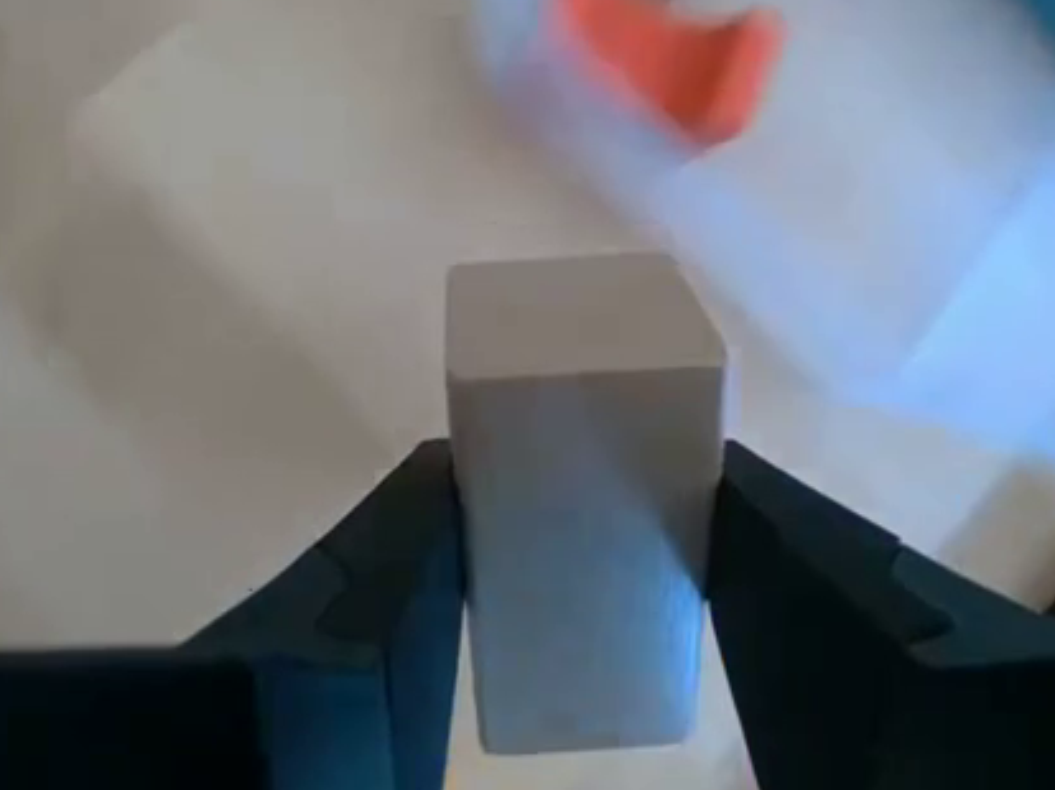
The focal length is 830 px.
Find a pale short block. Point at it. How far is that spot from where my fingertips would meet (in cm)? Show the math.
Where the fingertips would meet: pixel (576, 496), depth ≈ 10.9 cm
Pale short block: pixel (579, 490), depth ≈ 9.1 cm
Forward = object depth - fingertip depth = 9.1 - 10.9 = -1.8 cm
Right of the fingertips ≈ -0.1 cm
Down from the fingertips ≈ -0.4 cm
Distance = √(forward² + right² + down²) = √((-1.8)² + (-0.1)² + (-0.4)²) = 1.8 cm
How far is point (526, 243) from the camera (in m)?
0.237
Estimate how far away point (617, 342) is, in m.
0.091
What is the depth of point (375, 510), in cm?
8.4
